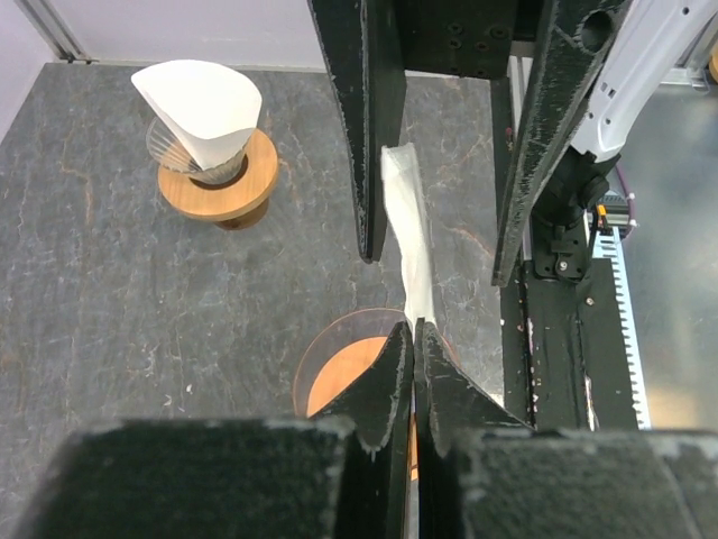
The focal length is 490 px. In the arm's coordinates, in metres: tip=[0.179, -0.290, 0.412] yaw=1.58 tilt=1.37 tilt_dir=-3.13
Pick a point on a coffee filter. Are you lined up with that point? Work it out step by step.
Coffee filter: at (408, 225)
Spot straight below the gripper: (423, 469)
Error right in the picture ≈ -0.002 m
Error up in the picture ≈ 0.023 m
Picture right, in the arm's axes = (cos(yaw), sin(yaw)) = (cos(1.58), sin(1.58)) = (-0.009, 1.000)
Picture up, in the arm's axes = (-sin(yaw), cos(yaw)) = (-1.000, -0.009)
Move = error right × picture right + error up × picture up = -0.002 × (-0.009, 1.000) + 0.023 × (-1.000, -0.009) = (-0.023, -0.002) m
New position = tip + move = (0.179, -0.290) + (-0.023, -0.002) = (0.156, -0.292) m
Length of the move = √((-0.023)² + (-0.002)²) = 0.023 m
Lined up (within 0.02 m)? 0.023 ≥ 0.02, so no
